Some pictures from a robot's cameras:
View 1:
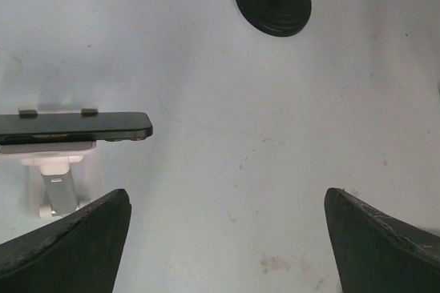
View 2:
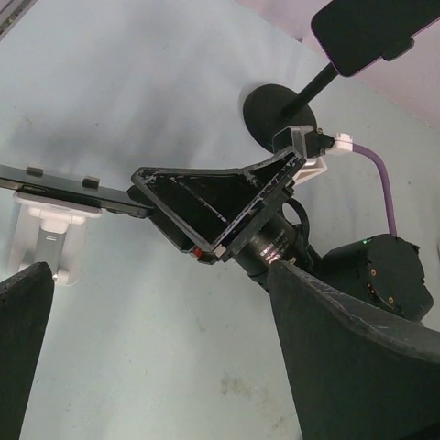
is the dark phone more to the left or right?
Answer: right
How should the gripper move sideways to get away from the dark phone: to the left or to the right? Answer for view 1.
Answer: right
